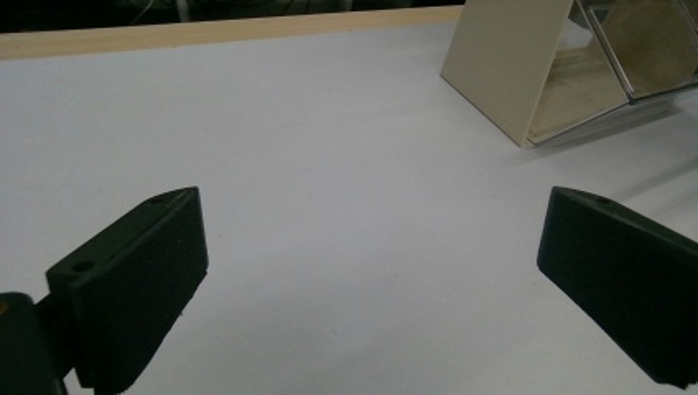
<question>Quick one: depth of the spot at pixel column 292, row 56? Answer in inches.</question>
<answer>approx. 14.6 in</answer>
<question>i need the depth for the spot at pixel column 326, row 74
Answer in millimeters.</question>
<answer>approx. 357 mm</answer>
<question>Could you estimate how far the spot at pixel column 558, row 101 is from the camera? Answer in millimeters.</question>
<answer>approx. 378 mm</answer>
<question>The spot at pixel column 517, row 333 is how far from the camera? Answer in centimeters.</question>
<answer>approx. 19.9 cm</answer>
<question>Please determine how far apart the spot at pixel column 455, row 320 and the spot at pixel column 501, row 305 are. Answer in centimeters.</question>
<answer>approx. 3.3 cm</answer>
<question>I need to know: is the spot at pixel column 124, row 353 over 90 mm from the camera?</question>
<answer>no</answer>
